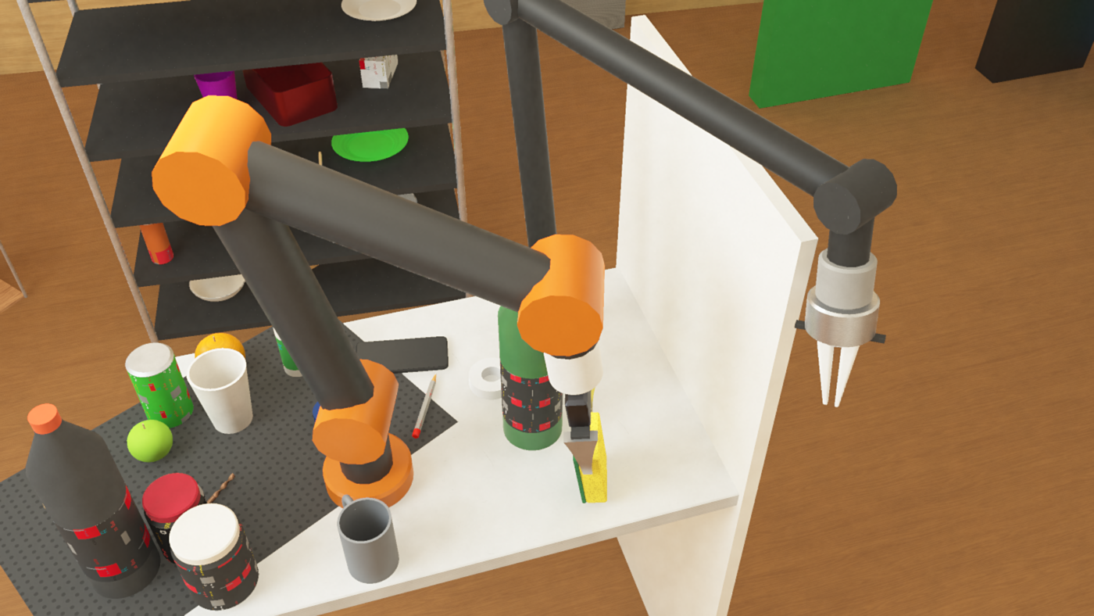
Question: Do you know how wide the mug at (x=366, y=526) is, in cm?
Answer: 6

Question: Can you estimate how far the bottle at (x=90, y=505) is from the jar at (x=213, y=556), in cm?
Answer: 15

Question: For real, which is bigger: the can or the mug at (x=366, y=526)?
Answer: can

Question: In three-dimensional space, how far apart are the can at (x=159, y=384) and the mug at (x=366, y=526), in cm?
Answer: 37

